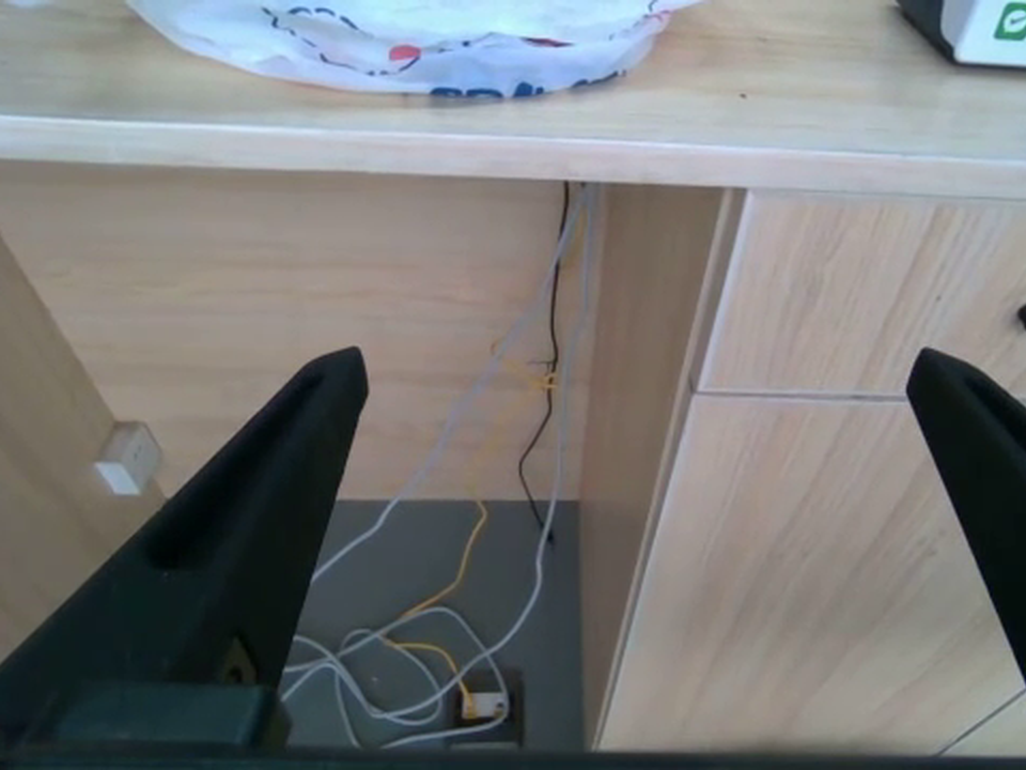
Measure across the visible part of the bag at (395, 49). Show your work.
Real size ~ 20.6 cm
Edge pixels: (184, 49), (650, 49)
Size in pixels = 650 - 184 = 466 px
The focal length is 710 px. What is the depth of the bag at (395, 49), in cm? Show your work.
Depth = focal length * real size / size in pixels = 710 * 20.6 / 466 = 31.4 cm
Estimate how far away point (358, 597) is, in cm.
112.3
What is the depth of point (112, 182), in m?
0.806
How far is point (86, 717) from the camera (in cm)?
6.3
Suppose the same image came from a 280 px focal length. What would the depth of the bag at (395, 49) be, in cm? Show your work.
Depth = focal length * real size / size in pixels = 280 * 20.6 / 466 = 12.4 cm
